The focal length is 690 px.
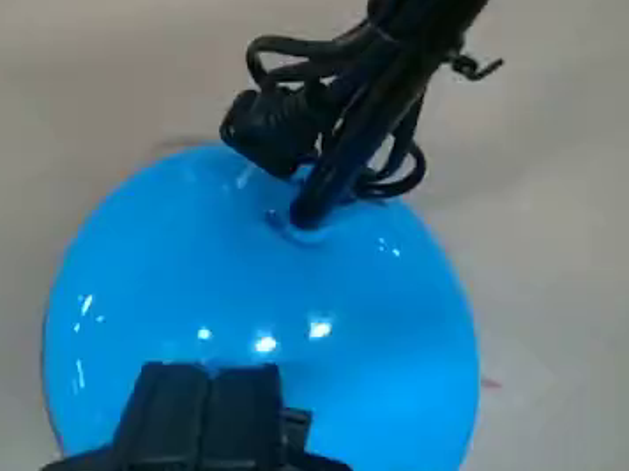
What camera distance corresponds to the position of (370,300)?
231 millimetres

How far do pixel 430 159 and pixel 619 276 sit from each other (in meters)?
0.09

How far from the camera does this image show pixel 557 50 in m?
0.32

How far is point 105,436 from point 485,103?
200 mm

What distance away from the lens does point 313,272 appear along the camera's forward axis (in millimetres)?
228

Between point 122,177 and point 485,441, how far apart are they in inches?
5.90

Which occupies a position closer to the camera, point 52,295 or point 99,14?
point 52,295

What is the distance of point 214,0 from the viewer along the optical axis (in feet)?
0.89

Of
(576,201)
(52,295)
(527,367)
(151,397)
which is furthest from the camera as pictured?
(576,201)

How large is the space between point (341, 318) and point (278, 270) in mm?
26

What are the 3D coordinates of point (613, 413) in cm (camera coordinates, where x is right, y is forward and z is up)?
(10.4, 25.2, -6.2)

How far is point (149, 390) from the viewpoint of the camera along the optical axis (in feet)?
0.43

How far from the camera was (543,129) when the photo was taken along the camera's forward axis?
296 mm

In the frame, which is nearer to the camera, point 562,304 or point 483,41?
point 562,304

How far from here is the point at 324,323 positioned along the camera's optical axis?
0.23 meters

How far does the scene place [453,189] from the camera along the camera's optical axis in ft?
0.89

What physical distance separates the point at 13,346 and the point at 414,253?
13.4 cm

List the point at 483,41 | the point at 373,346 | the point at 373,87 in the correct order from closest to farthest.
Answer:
the point at 373,87, the point at 373,346, the point at 483,41

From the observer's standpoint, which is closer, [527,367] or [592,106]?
[527,367]

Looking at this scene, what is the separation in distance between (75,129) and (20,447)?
0.11 meters

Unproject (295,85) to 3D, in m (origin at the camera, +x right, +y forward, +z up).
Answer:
(-0.005, 0.185, 0.041)

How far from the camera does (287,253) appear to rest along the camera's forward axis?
0.743 ft

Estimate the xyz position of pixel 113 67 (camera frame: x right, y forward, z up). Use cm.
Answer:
(-7.5, 24.7, 6.3)
